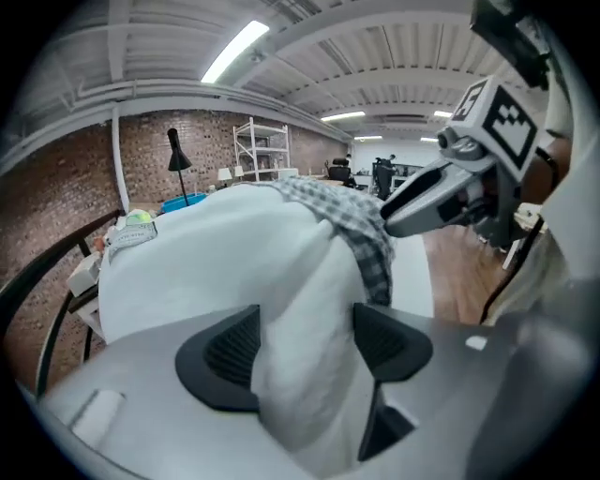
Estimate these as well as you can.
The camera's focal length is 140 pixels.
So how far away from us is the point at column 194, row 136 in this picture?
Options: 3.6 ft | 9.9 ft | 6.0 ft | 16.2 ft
6.0 ft

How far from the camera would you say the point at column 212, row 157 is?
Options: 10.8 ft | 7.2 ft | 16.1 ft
7.2 ft

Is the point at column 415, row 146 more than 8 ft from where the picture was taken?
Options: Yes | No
Yes

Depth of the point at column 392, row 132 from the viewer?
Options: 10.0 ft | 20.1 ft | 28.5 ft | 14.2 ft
14.2 ft

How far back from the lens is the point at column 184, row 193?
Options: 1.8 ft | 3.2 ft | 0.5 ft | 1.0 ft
1.8 ft

